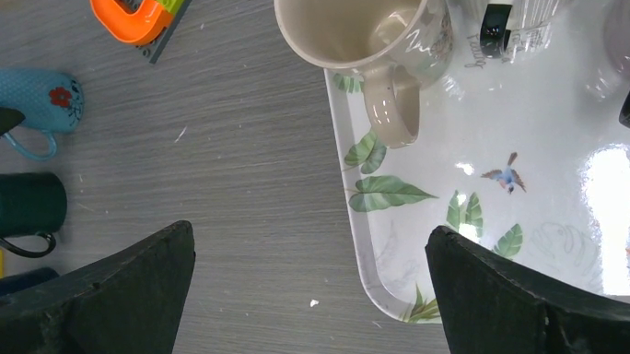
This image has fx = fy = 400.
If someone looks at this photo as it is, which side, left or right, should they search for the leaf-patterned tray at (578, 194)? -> right
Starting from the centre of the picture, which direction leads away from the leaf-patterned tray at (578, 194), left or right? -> left
